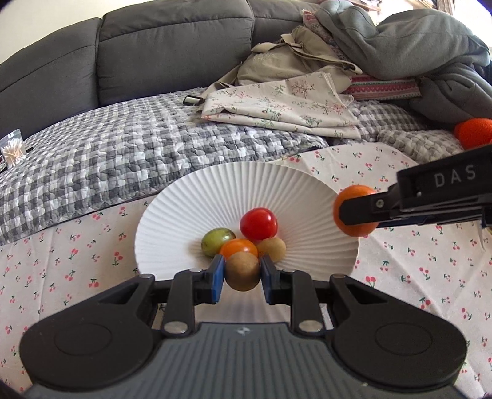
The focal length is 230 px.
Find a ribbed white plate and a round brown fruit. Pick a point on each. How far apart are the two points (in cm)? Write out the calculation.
Ribbed white plate: pixel (212, 197), depth: about 26.7 cm
Round brown fruit: pixel (241, 266), depth: about 13.3 cm
Difference in the image plane: about 5.8 cm
Depth difference = 26.7 - 13.3 = 13.4 cm
Straight-line distance = sqrt(difference in the image plane^2 + depth difference^2) = sqrt(5.8^2 + 13.4^2) = 14.6 cm
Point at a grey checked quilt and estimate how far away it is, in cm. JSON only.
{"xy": [101, 158], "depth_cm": 29.9}
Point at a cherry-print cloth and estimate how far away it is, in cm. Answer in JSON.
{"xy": [60, 262], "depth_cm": 21.8}
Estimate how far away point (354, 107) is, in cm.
45.7
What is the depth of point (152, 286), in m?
0.09
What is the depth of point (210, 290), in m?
0.10
